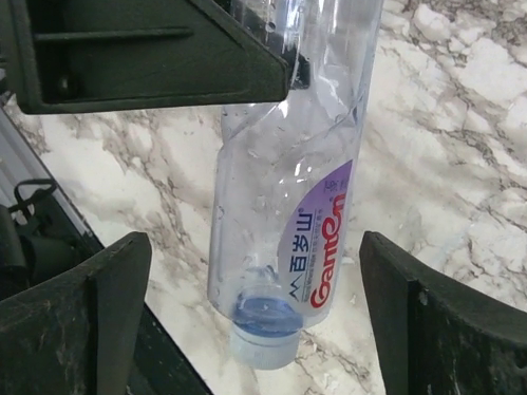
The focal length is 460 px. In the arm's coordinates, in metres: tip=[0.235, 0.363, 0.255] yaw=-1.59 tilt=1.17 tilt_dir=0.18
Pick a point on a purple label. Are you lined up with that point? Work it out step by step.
Purple label: pixel (308, 251)
Going straight down, the gripper lands at: (281, 247)
Offset right in the image: about 0.008 m
Offset up in the image: about -0.002 m
Image right, in the arm's axes = (cos(yaw), sin(yaw)) = (cos(-1.59), sin(-1.59)) = (-0.019, -1.000)
Image up, in the arm's axes = (-sin(yaw), cos(yaw)) = (1.000, -0.019)
Move = offset right * image right + offset up * image up = 0.008 * (-0.019, -1.000) + (-0.002) * (1.000, -0.019) = (-0.002, -0.008) m
Target = tip + move = (0.235, 0.363) + (-0.002, -0.008) = (0.233, 0.355) m
Distance to move = sqrt((-0.002)^2 + (-0.008)^2) = 0.008 m
Lined up (within 0.02 m)? 0.008 < 0.02, so yes
